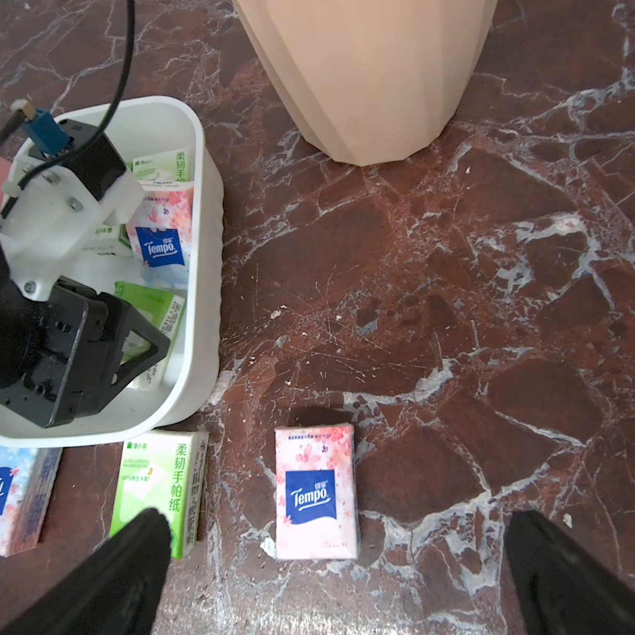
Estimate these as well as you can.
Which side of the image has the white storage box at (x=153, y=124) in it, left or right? Left.
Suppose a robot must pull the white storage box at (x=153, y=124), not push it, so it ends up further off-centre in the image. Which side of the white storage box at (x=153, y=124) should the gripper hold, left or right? Left.
